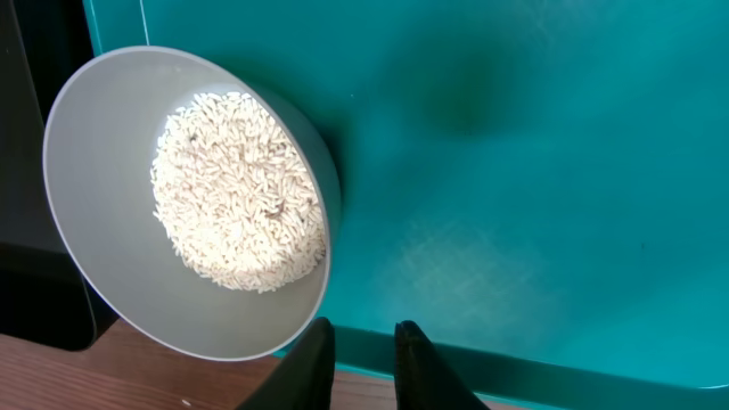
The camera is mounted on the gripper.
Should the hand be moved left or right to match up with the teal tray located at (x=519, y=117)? Right
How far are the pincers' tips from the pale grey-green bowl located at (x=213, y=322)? 99mm
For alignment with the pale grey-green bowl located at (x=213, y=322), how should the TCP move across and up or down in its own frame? Left: 68mm, down: 47mm
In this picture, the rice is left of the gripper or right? Left
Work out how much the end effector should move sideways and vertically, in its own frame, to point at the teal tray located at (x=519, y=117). Right: 58mm, up: 42mm
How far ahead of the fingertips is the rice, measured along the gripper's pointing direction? 70mm
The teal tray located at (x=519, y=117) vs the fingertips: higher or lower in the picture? Higher
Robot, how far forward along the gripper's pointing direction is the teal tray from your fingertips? 66mm
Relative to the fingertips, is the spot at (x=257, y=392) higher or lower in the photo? Lower
